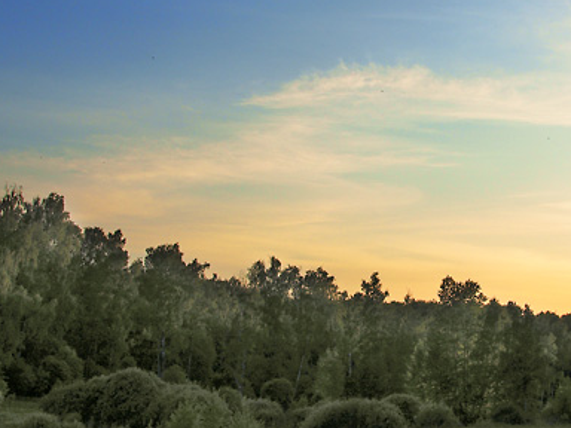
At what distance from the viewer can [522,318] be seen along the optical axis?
50307 millimetres

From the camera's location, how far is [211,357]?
74146 millimetres

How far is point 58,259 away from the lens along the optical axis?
250ft

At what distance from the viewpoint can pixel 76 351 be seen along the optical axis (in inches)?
2678

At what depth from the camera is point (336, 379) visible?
5713 cm

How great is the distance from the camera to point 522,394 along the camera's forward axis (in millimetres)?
48010

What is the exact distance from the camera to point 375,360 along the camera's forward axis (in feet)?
211

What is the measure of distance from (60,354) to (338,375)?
2055 centimetres

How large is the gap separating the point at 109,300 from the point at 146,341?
4872 mm

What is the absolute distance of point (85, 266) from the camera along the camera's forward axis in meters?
77.8

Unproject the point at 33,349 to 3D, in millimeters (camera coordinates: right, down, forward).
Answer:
(-17834, 9793, 64785)

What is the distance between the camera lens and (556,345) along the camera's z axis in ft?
229

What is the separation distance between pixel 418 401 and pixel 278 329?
41.7m

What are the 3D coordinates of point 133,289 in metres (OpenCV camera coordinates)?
(-12.51, 6.31, 74.37)

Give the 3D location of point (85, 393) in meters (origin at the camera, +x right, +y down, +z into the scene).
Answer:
(-7.74, 7.10, 35.34)
